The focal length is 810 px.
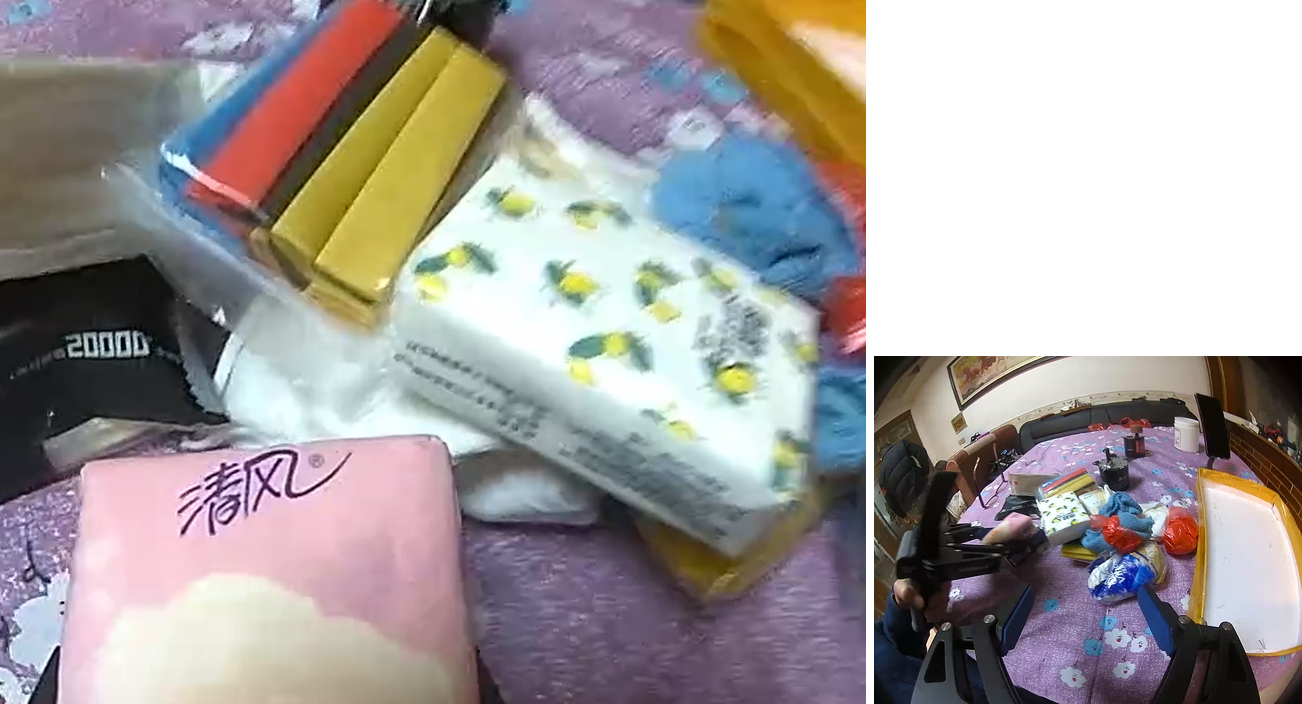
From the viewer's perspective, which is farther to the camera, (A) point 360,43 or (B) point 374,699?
(A) point 360,43

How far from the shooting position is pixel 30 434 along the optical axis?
0.148m

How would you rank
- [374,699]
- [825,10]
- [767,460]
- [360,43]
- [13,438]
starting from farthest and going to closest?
[825,10] > [360,43] > [13,438] > [767,460] > [374,699]

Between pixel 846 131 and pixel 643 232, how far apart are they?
0.188m

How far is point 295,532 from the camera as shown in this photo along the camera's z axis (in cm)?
9.9

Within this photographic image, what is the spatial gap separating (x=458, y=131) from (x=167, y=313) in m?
0.074

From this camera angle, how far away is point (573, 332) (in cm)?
12.8

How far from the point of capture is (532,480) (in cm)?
14.8

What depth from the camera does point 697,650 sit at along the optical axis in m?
0.159

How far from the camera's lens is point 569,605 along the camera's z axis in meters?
0.161

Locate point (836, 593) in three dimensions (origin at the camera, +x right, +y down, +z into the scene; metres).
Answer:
(0.101, 0.054, 0.174)

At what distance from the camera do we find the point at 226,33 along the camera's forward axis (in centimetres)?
29.1

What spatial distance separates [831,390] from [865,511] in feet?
0.210

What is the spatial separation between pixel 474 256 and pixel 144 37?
0.219 meters

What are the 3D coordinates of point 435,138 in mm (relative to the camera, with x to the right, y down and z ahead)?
(2, -45, 170)

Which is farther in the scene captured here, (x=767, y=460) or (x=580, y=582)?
(x=580, y=582)

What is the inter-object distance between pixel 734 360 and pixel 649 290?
19 millimetres

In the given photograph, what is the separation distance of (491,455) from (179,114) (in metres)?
0.093

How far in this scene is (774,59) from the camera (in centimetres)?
30.9

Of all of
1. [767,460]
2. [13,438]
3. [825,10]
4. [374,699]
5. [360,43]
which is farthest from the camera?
[825,10]

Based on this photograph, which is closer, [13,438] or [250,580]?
[250,580]

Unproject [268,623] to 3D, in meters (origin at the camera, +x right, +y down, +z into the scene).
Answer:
(-0.019, 0.032, 0.090)

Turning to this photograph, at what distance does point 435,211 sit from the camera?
0.533 ft
